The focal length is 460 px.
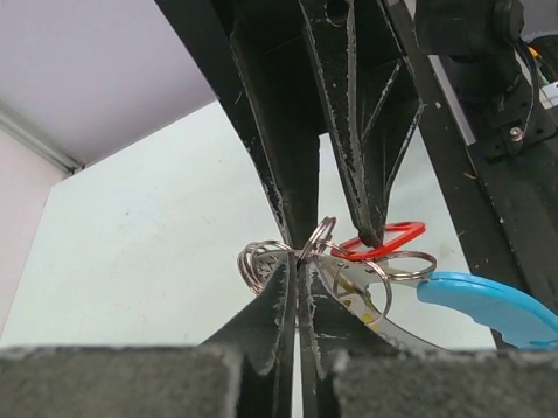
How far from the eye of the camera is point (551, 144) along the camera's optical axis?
420 millimetres

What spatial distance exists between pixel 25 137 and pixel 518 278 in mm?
892

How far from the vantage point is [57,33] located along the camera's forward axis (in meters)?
0.76

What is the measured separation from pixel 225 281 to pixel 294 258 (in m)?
0.42

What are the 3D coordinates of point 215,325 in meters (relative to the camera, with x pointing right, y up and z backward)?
(-0.072, -0.133, -0.525)

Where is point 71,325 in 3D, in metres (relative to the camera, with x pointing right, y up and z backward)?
(-0.293, -0.165, -0.659)

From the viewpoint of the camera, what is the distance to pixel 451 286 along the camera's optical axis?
0.542 feet

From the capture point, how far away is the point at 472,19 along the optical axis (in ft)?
1.26

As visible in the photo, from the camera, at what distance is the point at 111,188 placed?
806mm

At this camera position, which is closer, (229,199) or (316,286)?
(316,286)

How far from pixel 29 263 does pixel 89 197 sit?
14.9cm

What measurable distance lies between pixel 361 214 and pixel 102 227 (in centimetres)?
67.8

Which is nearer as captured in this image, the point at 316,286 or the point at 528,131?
the point at 316,286

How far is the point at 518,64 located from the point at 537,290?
0.24 meters

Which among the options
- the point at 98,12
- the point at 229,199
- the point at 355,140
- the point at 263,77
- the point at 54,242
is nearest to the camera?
the point at 355,140

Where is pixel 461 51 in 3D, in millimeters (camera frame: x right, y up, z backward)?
(168, 144, -409)

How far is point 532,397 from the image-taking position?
3.1cm

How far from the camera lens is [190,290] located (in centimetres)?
57.5

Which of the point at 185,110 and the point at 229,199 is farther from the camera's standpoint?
the point at 185,110

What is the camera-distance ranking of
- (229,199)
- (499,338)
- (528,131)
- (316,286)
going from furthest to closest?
(229,199), (528,131), (499,338), (316,286)

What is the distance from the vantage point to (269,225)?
1.852 feet

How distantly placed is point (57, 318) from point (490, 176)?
0.62 metres

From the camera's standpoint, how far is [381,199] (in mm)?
169
